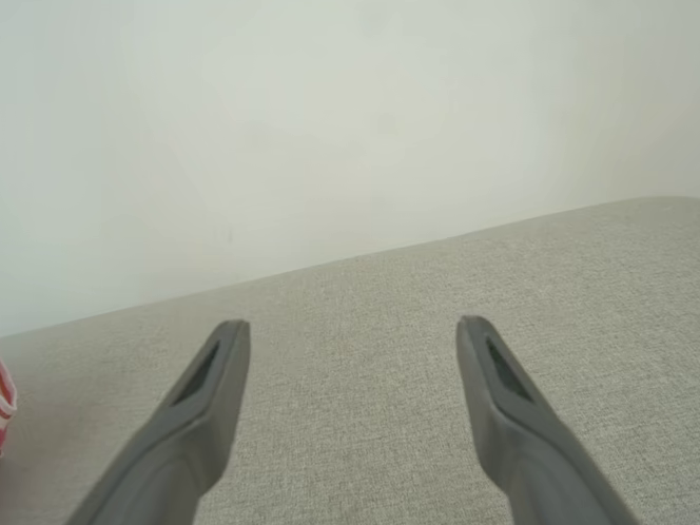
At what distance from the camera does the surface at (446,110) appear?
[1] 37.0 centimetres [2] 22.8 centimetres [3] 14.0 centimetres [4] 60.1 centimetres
4

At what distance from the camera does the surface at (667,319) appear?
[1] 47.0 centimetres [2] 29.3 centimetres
2

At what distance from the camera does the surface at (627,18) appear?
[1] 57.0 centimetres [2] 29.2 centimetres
1

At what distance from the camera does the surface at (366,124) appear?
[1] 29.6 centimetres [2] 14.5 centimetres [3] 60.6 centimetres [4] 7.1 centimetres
3

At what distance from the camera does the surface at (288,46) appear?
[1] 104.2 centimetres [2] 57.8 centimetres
2

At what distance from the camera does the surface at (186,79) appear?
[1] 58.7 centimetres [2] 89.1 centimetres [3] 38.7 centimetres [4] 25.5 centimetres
1

